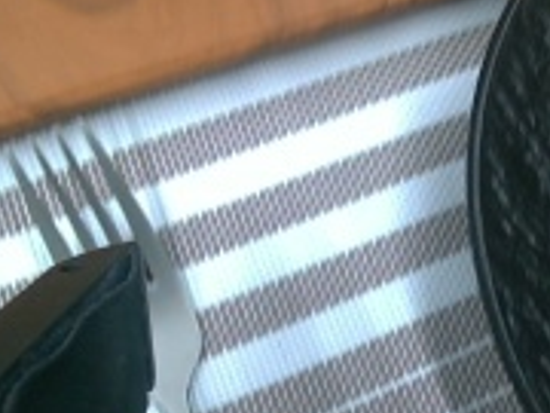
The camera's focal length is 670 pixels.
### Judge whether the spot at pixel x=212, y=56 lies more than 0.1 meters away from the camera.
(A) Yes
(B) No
(A) Yes

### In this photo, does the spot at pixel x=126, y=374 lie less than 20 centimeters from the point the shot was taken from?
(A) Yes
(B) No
(A) Yes

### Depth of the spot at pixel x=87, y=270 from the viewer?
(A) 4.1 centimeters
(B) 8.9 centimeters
(B) 8.9 centimeters

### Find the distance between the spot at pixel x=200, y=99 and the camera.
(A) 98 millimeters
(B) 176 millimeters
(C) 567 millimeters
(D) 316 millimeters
(B) 176 millimeters

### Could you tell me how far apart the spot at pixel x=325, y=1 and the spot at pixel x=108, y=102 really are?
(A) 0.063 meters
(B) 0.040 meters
(A) 0.063 meters

